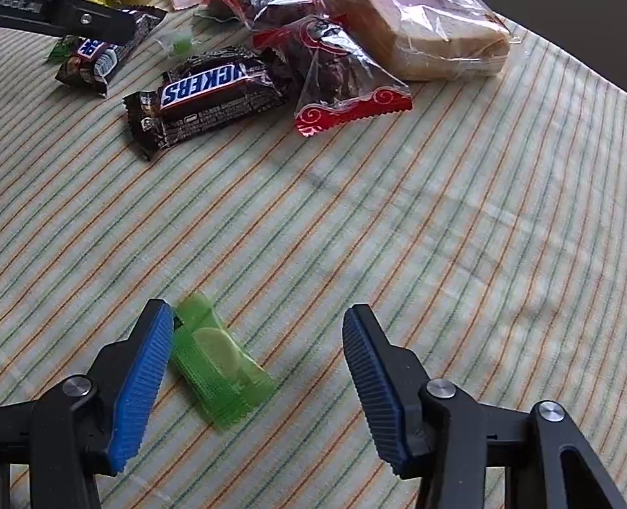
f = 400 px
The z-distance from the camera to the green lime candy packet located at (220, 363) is 14.2 cm.
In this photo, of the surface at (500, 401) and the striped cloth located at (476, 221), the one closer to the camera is the surface at (500, 401).
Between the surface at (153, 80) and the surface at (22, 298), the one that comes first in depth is the surface at (22, 298).
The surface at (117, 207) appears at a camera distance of 17.0 cm.
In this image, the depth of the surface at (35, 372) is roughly 13.7 cm.
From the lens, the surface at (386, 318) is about 15.9 cm away.
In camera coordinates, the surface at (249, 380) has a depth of 14.2 cm.
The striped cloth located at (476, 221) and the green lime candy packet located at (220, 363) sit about 13.0 cm from each other.
